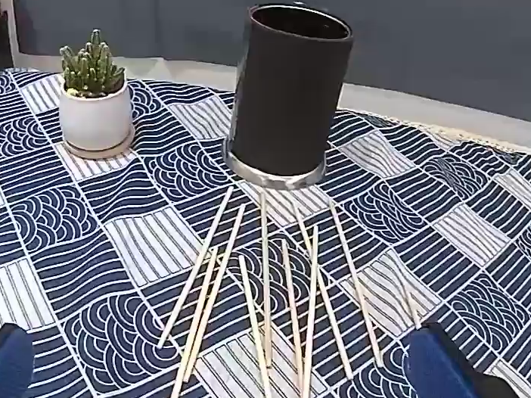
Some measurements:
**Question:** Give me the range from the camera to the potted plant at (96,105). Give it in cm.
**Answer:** 45 centimetres

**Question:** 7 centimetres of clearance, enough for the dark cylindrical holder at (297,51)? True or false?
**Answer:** False

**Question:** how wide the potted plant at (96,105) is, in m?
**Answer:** 0.07 metres

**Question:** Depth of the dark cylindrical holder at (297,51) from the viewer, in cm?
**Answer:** 39 centimetres

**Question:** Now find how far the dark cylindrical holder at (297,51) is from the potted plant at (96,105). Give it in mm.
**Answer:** 202 millimetres

